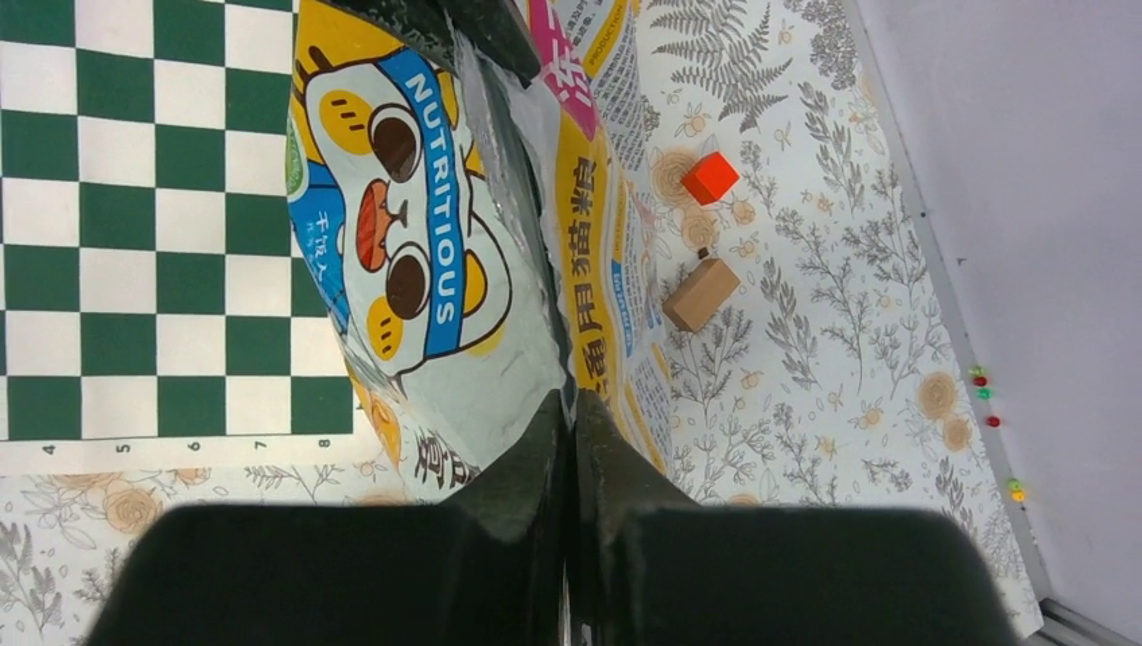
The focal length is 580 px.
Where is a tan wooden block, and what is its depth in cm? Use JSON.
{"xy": [711, 281], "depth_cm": 40.5}
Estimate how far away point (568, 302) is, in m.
0.14
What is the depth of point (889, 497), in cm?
48.1
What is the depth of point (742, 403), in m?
0.44
